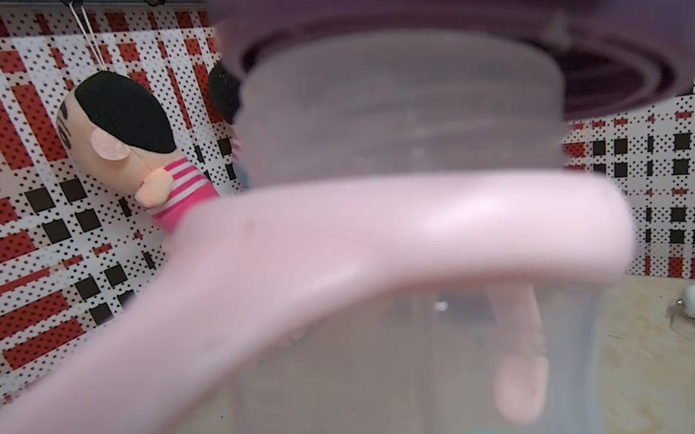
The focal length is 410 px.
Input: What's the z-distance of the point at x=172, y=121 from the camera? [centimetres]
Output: 60.8 cm.
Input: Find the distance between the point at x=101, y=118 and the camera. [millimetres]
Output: 451 mm.
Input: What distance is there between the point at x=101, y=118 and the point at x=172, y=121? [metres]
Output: 0.159 m.
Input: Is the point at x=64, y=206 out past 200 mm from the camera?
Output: Yes.
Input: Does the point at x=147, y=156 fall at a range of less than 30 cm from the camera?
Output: No.
